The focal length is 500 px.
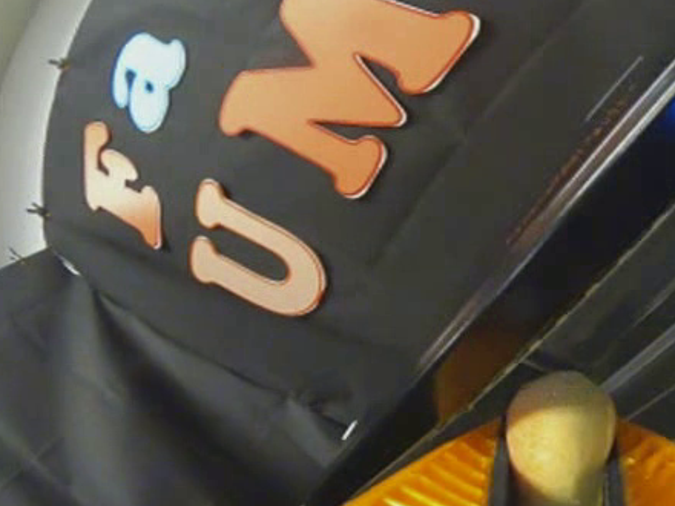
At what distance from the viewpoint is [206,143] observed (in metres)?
0.889

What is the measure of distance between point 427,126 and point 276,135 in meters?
0.260

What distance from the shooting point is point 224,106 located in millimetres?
833

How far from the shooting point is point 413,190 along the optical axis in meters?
0.753

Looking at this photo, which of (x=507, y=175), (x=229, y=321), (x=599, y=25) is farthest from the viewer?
(x=229, y=321)

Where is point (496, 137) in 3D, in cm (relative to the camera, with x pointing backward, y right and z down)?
(-65.4, 21.2, -18.6)

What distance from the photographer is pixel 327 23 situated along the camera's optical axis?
0.683 m

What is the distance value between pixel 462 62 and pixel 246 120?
1.254 feet

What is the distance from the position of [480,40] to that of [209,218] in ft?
2.031

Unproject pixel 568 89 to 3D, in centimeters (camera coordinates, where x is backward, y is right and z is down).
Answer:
(-57.5, 28.6, -25.2)

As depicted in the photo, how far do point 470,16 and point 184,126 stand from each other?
558 mm

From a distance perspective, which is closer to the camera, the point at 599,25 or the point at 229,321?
the point at 599,25

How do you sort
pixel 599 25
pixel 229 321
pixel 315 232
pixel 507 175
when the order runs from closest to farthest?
1. pixel 599 25
2. pixel 507 175
3. pixel 315 232
4. pixel 229 321

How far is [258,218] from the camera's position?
91.3cm

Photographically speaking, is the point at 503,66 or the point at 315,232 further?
the point at 315,232

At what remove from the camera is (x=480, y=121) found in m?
0.653

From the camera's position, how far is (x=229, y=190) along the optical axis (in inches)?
35.99

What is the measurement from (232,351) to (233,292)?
0.659 ft

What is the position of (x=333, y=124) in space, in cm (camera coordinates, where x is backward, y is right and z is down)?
(-75.8, -1.6, -22.1)

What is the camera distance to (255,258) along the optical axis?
0.964 metres

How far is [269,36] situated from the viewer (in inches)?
29.03

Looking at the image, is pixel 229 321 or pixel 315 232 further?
pixel 229 321

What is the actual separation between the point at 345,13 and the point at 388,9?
6.8 cm
